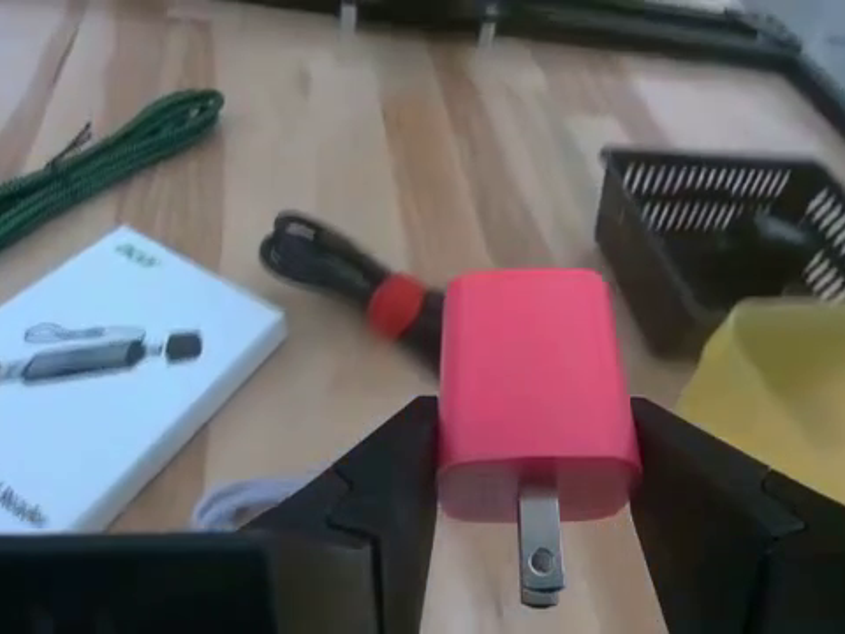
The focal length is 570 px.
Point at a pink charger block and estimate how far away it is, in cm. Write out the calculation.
Pixel: (536, 405)
Opposite edges: (440, 395), (627, 395)
Size in pixels = 627 - 440 = 187 px
True size ≈ 3.0 cm
Depth = focal length * true size / size in pixels = 570 * 3.0 / 187 = 9.1 cm
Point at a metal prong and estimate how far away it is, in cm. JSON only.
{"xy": [539, 516], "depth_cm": 8.9}
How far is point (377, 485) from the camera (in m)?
0.07
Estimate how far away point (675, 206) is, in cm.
33.3
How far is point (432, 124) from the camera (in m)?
0.37
